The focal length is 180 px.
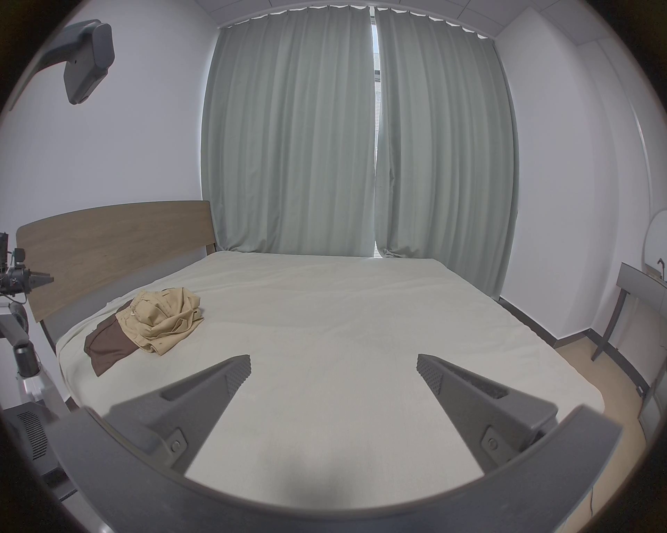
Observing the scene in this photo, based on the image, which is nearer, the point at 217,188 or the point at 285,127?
the point at 285,127

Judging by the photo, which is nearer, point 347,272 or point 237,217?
point 347,272

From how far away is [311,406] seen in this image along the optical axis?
306 millimetres

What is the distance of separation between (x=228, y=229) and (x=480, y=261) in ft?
7.51

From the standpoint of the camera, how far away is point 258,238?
145.9 centimetres

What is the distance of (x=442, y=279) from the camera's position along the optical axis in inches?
38.75

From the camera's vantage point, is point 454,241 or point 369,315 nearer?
point 369,315

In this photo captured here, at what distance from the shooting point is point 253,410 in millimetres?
284

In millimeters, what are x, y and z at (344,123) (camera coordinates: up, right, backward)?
(1086, 83, -1132)

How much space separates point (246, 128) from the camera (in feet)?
3.82

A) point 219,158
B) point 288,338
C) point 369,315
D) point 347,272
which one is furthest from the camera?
point 219,158

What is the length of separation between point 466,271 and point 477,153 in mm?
1017

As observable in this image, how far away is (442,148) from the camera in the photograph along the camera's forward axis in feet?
3.69

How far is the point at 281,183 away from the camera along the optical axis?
1338 millimetres

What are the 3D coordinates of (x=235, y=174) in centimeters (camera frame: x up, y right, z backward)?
(79.2, -82.6, -131.1)

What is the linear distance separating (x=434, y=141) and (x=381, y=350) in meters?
1.51

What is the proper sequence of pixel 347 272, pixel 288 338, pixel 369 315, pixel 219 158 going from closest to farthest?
pixel 288 338 → pixel 369 315 → pixel 347 272 → pixel 219 158

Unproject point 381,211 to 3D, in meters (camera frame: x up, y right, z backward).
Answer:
(0.436, 0.379, -1.338)

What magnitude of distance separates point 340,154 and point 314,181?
0.915 ft

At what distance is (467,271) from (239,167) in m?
2.17

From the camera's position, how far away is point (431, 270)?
1141 mm

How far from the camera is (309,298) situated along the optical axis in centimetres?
74.8

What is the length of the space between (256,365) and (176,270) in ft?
3.92
